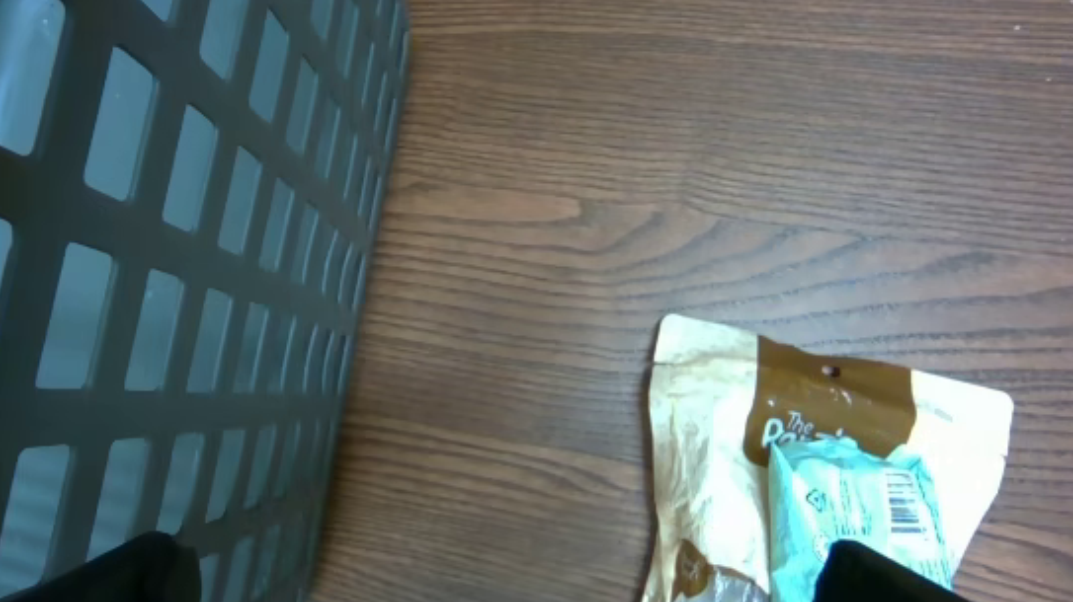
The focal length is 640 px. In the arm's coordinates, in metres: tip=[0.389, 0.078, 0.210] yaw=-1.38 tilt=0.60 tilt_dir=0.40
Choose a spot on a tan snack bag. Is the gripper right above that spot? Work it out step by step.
Tan snack bag: pixel (749, 393)
Where the gripper would land: (554, 472)
Gap right in the picture ≈ 0.084 m
Gap up in the picture ≈ 0.037 m
Picture right, in the arm's axes = (cos(yaw), sin(yaw)) = (cos(-1.38), sin(-1.38)) = (0.190, -0.982)
Picture up, in the arm's axes = (-sin(yaw), cos(yaw)) = (0.982, 0.190)
Move = gap right · picture right + gap up · picture up = 0.084 · (0.190, -0.982) + 0.037 · (0.982, 0.190) = (0.052, -0.075) m
New position = tip + move = (0.389, 0.078) + (0.052, -0.075) = (0.441, 0.003) m
Length of the move = √(0.052² + (-0.075)²) = 0.091 m
Lined up (within 0.02 m)? 0.091 ≥ 0.02, so no
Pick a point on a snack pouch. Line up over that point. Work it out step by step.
Snack pouch: pixel (850, 494)
Where the gripper would land: (554, 472)
Gap right in the picture ≈ 0.117 m
Gap up in the picture ≈ -0.003 m
Picture right, in the arm's axes = (cos(yaw), sin(yaw)) = (cos(-1.38), sin(-1.38)) = (0.190, -0.982)
Picture up, in the arm's axes = (-sin(yaw), cos(yaw)) = (0.982, 0.190)
Move = gap right · picture right + gap up · picture up = 0.117 · (0.190, -0.982) + (-0.003) · (0.982, 0.190) = (0.019, -0.115) m
New position = tip + move = (0.389, 0.078) + (0.019, -0.115) = (0.408, -0.037) m
Length of the move = √(0.019² + (-0.115)²) = 0.117 m
Lined up before moving (within 0.02 m)? 0.117 ≥ 0.02, so no
